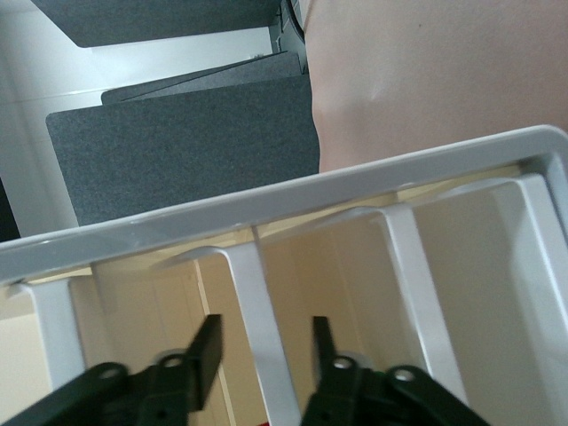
(1) Which is farther out, the spot at pixel (300, 265) or the white drawer lip seen at (257, 310)?
Solution: spot at pixel (300, 265)
(2) So how far away from us is the spot at pixel (298, 373) in this picture? Answer in centimeters. A rough figure will do.
Solution: 17
(3) The spot at pixel (384, 292) vs the spot at pixel (130, 252), which is nearer the lens?
Solution: spot at pixel (130, 252)
(4) Which is the far one, the spot at pixel (512, 35) or the spot at pixel (508, 161)?
Solution: spot at pixel (512, 35)
(5) What is the Euclidean distance between the spot at pixel (300, 265) and the white drawer lip seen at (257, 310)? Answer in centimeters. A rough figure will do.
Solution: 4
(6) What depth does the camera see the spot at pixel (177, 388) at? Answer in centimeters. A rough figure will do.
Solution: 10
